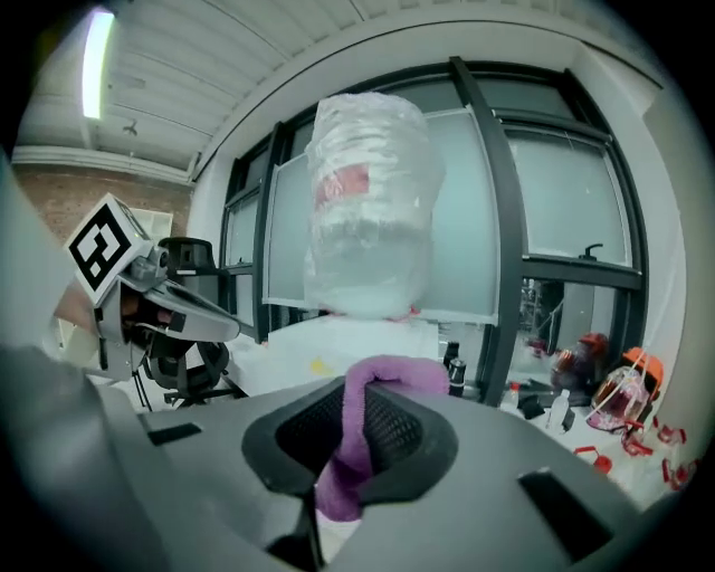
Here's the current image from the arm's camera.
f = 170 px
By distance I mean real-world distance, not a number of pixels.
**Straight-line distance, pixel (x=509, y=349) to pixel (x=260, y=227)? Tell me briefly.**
Straight-line distance, pixel (x=509, y=349) to pixel (x=260, y=227): 1799 millimetres.

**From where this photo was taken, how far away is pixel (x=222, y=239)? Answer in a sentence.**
In this image, the depth of pixel (x=222, y=239) is roughly 1634 millimetres.

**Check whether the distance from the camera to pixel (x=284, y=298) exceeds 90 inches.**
Nope

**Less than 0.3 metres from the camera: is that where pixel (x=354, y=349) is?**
Yep

